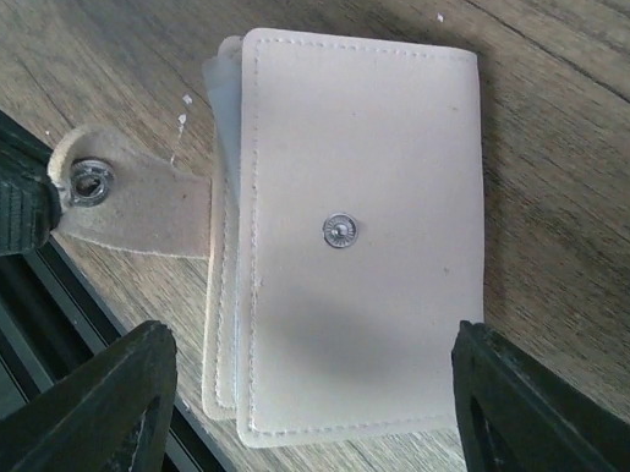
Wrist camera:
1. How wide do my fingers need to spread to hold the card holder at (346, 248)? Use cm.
I'd put it at 7.6 centimetres.
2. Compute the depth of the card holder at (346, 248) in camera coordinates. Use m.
The card holder at (346, 248) sits about 0.123 metres away.
